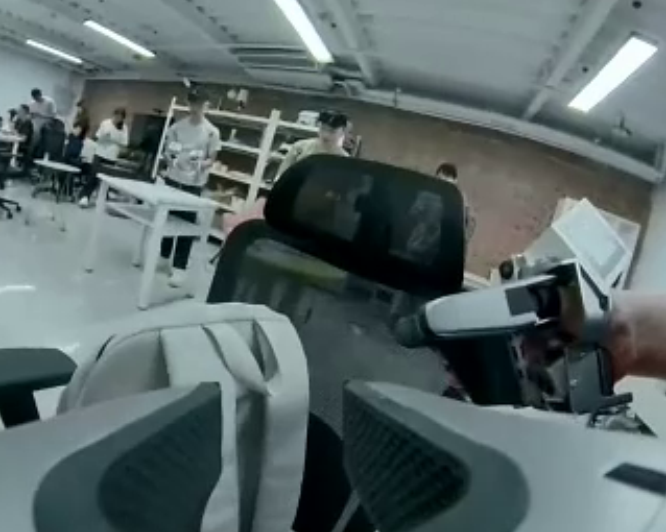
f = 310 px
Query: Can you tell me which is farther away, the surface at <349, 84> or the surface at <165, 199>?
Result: the surface at <349, 84>
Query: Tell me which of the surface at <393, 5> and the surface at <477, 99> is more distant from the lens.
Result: the surface at <477, 99>
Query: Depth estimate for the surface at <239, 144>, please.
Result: 404cm
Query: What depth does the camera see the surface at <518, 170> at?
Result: 362cm
